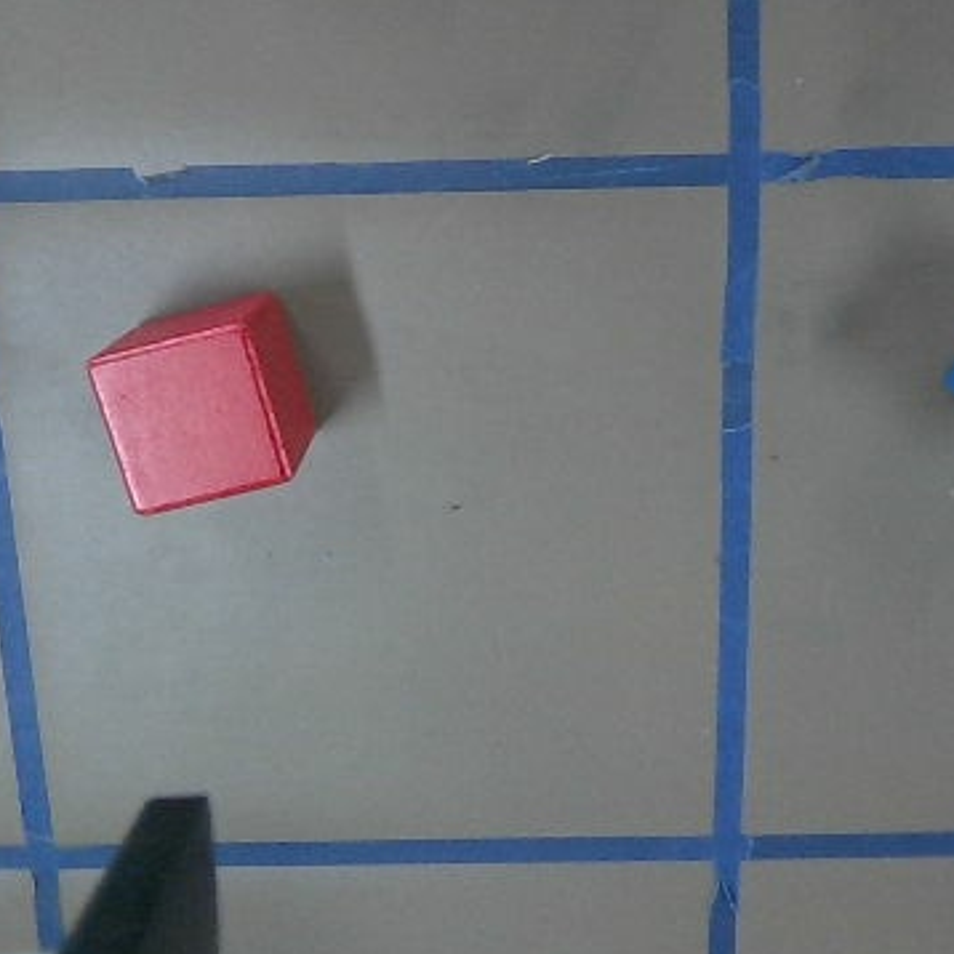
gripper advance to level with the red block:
0.197 meters
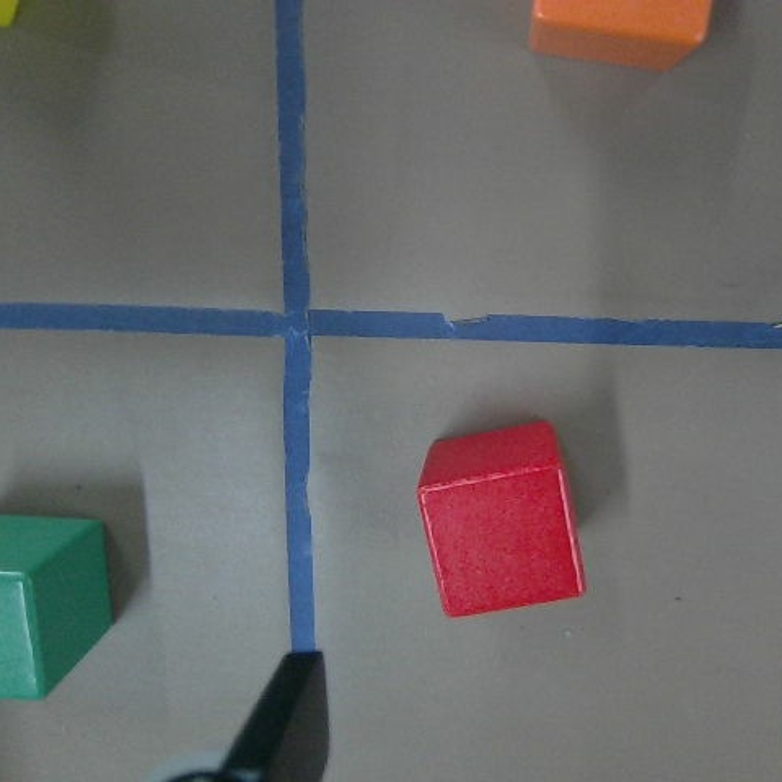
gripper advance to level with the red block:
0.089 meters
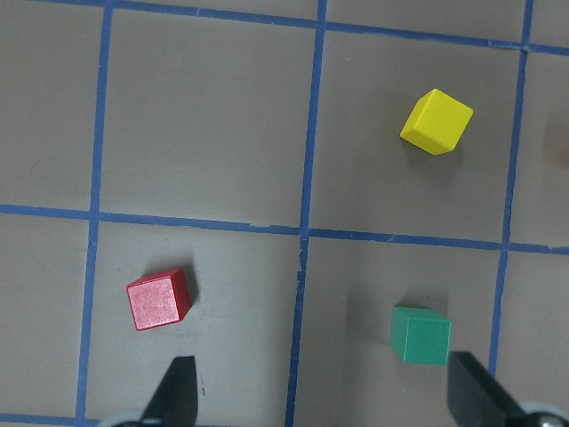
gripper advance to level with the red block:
0.261 meters
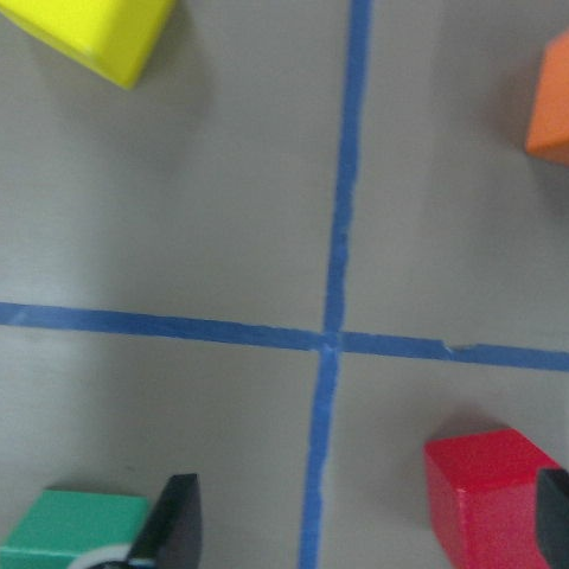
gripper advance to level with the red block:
0.072 meters
